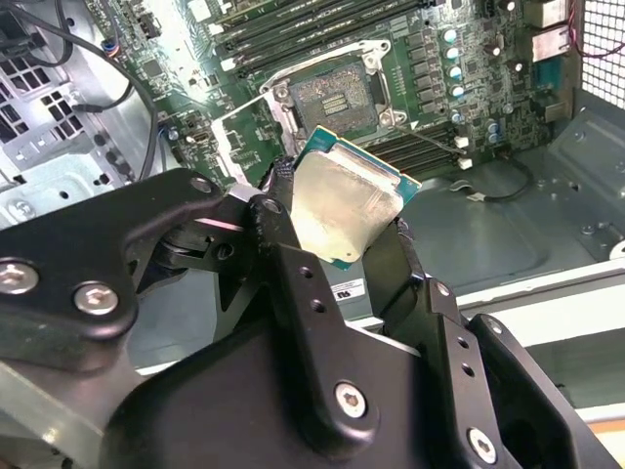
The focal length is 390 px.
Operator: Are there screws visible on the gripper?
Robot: Yes, several silver screws are visible on the gripper.
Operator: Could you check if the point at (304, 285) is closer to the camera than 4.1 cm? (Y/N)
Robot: N.
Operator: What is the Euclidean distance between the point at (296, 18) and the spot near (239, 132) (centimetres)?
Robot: 9.8 cm.
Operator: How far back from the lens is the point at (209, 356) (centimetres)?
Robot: 6.6 cm.
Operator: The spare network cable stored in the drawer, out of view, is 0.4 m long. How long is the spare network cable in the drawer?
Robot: 0.4 m long
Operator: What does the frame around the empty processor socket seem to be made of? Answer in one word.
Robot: Metal
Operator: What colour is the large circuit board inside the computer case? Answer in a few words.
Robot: Mostly green
